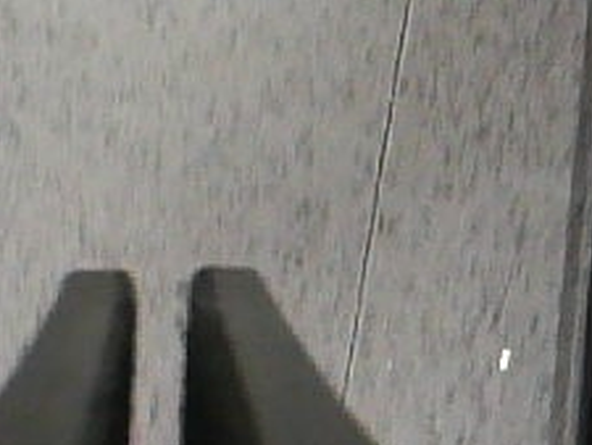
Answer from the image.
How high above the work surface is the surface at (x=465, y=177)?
Its height is 0 mm.
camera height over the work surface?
It's 346 mm up.
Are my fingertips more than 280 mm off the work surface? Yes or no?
No
